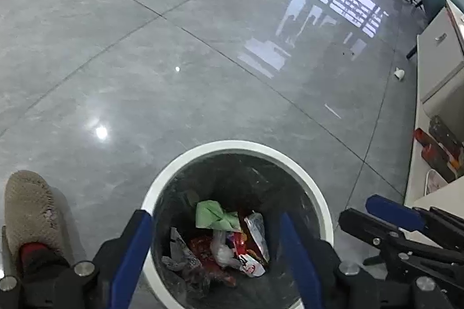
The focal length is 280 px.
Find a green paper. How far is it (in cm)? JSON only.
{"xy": [214, 215], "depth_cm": 43.9}
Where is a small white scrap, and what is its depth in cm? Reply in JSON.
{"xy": [399, 74], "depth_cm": 102.6}
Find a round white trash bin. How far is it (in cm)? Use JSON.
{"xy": [237, 150], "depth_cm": 36.9}
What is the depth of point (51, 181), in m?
0.528
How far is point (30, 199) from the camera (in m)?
0.418
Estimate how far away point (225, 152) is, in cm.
36.7
